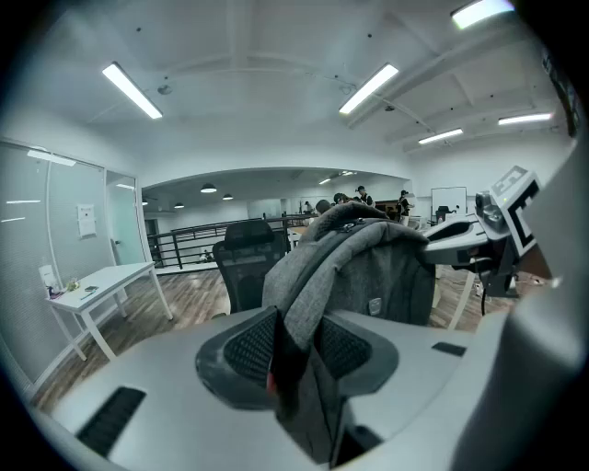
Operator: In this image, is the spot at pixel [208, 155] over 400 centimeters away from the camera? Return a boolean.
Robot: False
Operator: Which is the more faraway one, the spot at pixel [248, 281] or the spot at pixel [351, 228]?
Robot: spot at pixel [248, 281]
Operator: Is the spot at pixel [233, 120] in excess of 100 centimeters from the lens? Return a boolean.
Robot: True
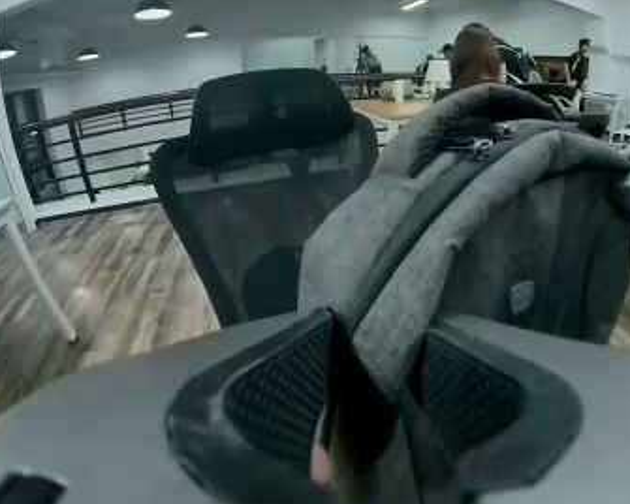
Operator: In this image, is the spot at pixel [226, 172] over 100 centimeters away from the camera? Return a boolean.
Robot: False
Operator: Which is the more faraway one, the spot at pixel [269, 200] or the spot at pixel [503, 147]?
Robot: spot at pixel [269, 200]
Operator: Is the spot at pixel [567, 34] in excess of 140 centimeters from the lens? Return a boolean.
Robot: True
